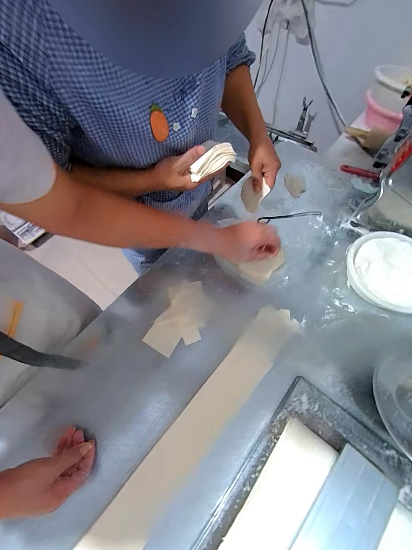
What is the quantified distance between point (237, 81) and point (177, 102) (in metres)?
0.243

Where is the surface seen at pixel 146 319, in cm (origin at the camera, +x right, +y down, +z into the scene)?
(-14.4, 10.8, 53.2)

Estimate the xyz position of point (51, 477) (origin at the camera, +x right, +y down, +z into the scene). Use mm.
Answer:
(-247, 322, 349)

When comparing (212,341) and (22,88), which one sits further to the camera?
(212,341)

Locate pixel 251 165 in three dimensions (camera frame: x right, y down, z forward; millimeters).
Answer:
(109, -260, 519)

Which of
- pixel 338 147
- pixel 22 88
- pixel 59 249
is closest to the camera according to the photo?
pixel 22 88

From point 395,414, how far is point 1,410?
32.57 inches

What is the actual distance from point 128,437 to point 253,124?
2.300 feet

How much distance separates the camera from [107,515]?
0.385 m

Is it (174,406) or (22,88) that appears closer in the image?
(22,88)

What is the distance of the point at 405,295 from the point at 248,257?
36.9cm

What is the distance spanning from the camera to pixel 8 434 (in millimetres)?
469

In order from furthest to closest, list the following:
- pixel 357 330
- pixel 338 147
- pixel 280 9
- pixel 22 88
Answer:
1. pixel 280 9
2. pixel 338 147
3. pixel 357 330
4. pixel 22 88

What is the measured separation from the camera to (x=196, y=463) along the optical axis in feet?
1.358

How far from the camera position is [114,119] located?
0.970 ft

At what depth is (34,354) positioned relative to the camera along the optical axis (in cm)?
40.3

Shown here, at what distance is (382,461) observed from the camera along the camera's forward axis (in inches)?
14.92

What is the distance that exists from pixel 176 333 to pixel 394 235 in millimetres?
573

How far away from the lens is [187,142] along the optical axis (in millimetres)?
382

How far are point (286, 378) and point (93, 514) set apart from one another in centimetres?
42.3

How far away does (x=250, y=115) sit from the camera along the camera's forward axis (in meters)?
0.480

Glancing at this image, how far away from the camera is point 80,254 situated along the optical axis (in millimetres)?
1634
